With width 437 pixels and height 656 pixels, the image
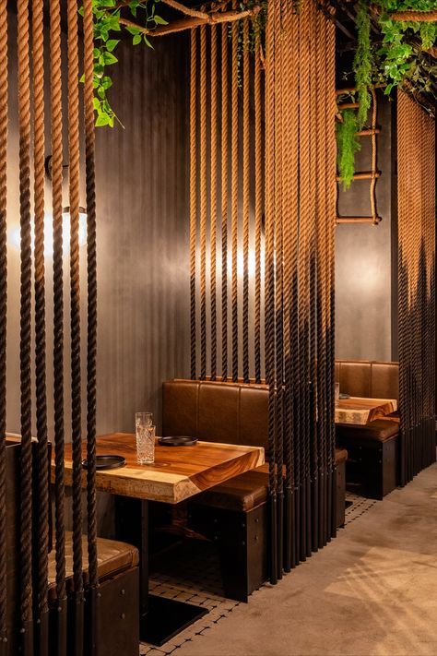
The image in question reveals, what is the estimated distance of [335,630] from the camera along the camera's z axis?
2.87 meters

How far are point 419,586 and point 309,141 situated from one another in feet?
8.11

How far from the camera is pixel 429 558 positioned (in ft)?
12.3

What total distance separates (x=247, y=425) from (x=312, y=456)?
431 millimetres

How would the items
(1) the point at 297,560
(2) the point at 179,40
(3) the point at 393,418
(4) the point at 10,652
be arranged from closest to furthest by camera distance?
(4) the point at 10,652
(1) the point at 297,560
(2) the point at 179,40
(3) the point at 393,418

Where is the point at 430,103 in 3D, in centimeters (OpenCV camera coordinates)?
(193, -204, 614)

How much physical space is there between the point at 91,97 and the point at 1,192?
48 centimetres

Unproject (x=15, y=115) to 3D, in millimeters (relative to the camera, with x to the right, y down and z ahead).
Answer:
(-963, -1004, 3195)

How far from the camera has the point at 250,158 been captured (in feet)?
17.0

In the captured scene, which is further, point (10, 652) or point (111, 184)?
point (111, 184)

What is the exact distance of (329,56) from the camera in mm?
4059

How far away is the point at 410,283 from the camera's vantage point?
5.81m

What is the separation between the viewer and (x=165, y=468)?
2719 mm

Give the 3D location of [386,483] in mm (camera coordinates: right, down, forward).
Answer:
(1292, 1196, 5180)

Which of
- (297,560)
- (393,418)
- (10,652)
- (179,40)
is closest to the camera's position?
(10,652)

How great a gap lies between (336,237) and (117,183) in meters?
3.28

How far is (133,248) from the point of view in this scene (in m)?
3.98

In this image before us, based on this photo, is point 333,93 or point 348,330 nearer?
point 333,93

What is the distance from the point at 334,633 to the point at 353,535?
1373 mm

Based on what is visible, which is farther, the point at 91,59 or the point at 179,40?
the point at 179,40

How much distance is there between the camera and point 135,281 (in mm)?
4008

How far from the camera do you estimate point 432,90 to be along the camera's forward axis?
5.99 meters

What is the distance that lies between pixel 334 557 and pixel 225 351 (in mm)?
1418
